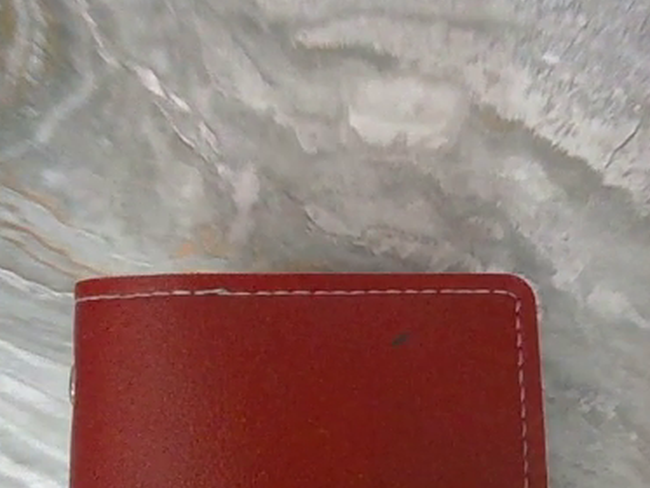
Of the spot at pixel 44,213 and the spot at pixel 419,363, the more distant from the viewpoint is the spot at pixel 44,213.
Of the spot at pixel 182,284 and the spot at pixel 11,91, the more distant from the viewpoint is the spot at pixel 11,91.
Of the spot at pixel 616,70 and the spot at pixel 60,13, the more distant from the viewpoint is the spot at pixel 60,13.
